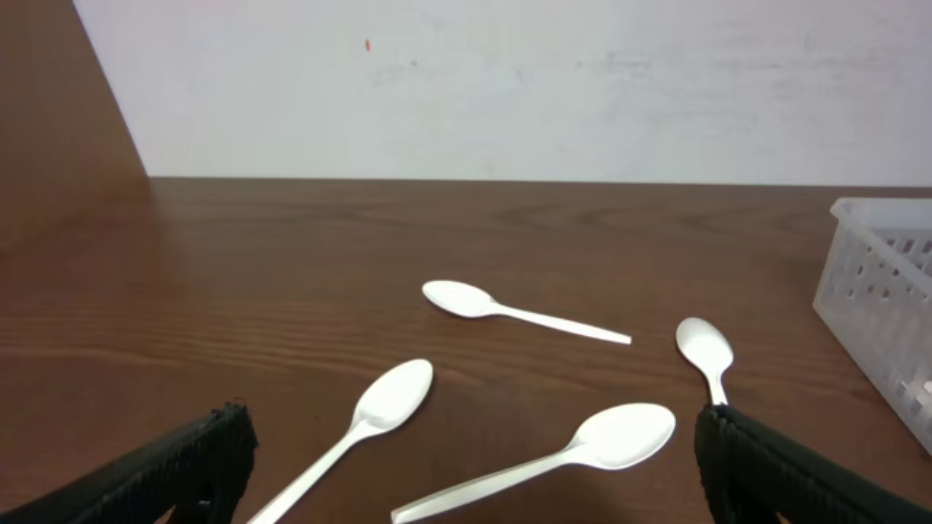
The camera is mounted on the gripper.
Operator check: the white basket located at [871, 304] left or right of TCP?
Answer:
right
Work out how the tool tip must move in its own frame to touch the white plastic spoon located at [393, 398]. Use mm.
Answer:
left 48 / down 140 / forward 164
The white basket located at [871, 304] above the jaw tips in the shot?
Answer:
yes
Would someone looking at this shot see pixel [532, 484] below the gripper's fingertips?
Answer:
yes
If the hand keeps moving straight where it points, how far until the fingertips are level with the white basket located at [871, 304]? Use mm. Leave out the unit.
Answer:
190
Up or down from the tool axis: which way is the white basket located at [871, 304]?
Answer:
down
